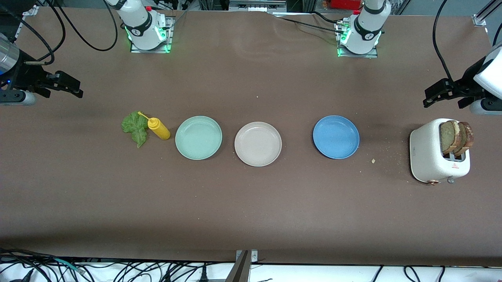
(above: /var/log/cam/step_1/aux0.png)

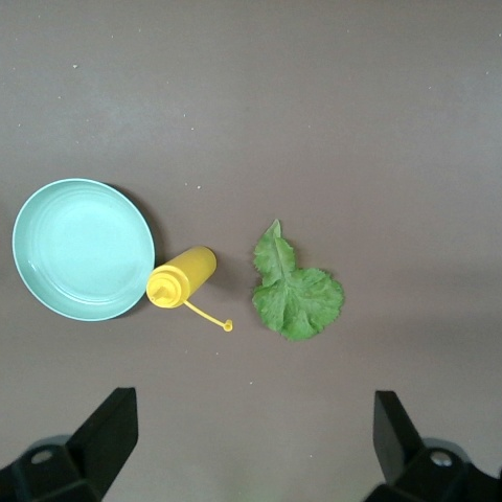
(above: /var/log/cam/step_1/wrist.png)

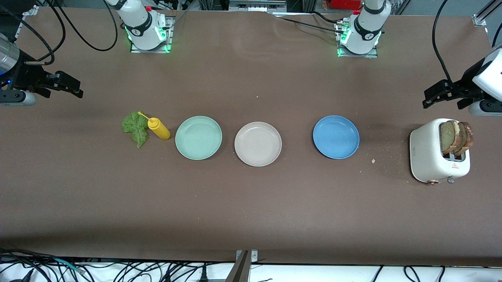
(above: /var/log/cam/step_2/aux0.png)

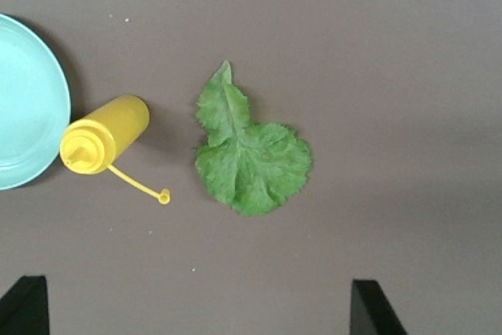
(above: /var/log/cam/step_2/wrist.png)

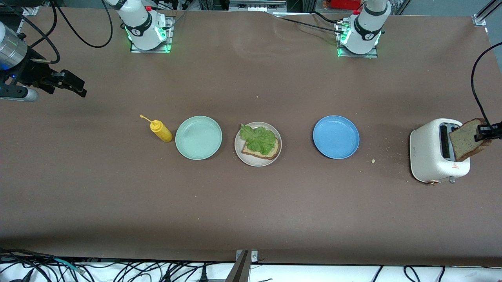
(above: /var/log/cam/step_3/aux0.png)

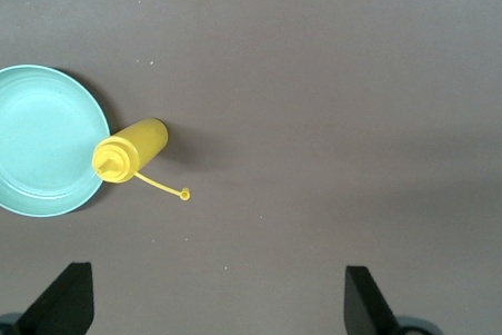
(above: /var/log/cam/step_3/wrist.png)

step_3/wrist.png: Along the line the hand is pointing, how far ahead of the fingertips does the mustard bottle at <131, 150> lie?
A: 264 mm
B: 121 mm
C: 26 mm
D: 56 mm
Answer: A
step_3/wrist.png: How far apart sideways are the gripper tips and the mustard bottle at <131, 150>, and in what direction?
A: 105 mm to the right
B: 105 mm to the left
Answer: B
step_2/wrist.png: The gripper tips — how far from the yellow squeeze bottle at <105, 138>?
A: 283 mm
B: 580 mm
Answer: A
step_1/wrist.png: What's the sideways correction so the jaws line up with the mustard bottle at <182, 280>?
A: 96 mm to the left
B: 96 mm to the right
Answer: A
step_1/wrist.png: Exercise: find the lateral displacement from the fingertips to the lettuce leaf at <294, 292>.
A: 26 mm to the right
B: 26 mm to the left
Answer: A
